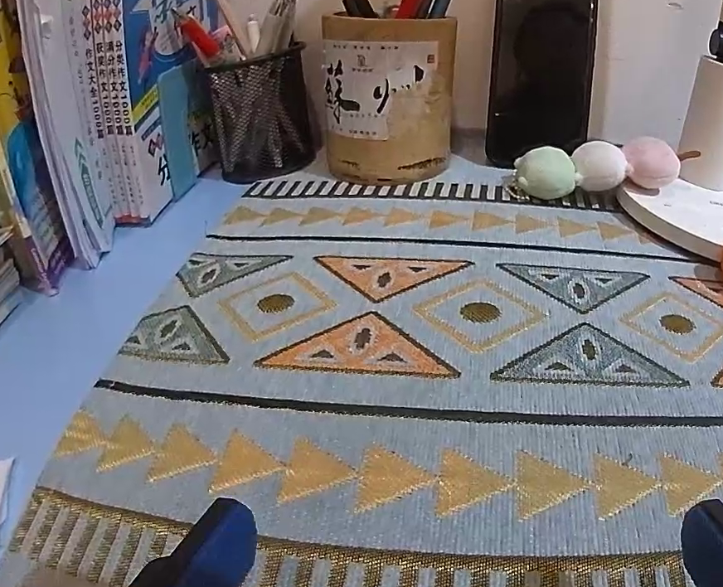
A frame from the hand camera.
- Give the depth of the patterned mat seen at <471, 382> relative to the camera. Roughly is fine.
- 197 mm.
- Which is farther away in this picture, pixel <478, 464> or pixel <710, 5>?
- Pixel <710, 5>.
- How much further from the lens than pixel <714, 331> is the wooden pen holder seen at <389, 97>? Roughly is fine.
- 115 mm.
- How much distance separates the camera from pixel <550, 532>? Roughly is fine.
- 138 mm.
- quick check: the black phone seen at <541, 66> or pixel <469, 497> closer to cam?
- Pixel <469, 497>.
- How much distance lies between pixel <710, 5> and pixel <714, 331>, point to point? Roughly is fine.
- 296 mm.
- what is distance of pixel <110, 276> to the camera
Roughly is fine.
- 295 mm.
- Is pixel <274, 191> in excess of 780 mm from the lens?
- No.
